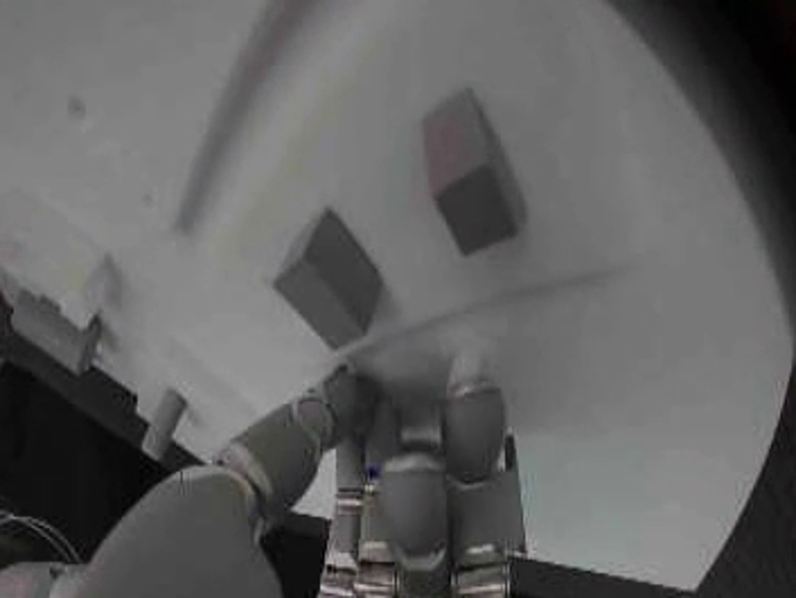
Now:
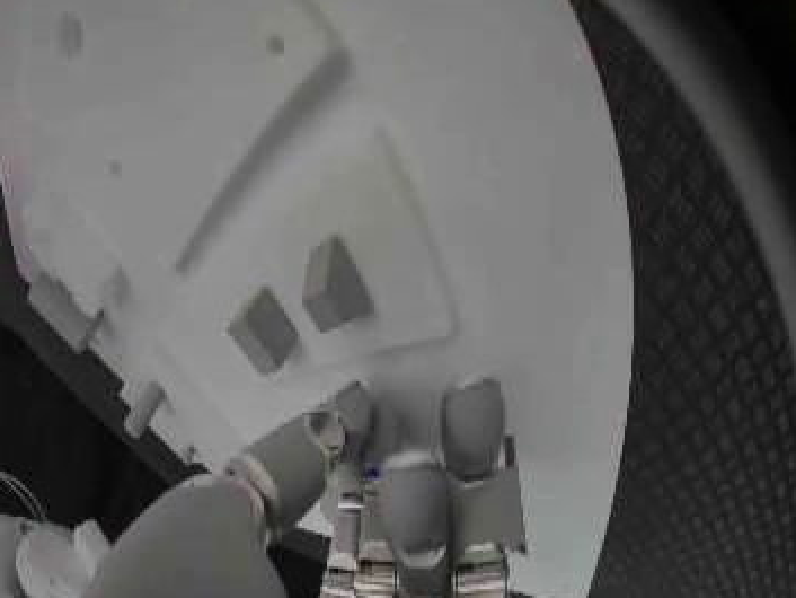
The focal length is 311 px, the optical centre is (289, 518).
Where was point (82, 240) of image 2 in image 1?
[57, 234]
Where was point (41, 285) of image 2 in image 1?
[23, 306]
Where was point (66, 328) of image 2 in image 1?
[60, 349]
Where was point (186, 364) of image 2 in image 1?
[207, 359]
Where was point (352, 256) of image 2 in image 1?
[490, 122]
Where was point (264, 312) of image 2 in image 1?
[332, 241]
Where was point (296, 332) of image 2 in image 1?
[378, 272]
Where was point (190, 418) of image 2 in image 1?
[221, 424]
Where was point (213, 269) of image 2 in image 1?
[233, 206]
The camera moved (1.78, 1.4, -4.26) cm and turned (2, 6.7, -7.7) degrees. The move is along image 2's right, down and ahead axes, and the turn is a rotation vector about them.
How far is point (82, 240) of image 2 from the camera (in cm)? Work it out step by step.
In image 1: (57, 234)
Lens distortion: too large to triangulate
Depth by eye: about 13.3 cm
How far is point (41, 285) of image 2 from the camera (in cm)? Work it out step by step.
In image 1: (23, 306)
Lens distortion: too large to triangulate
Depth by eye: about 16.6 cm
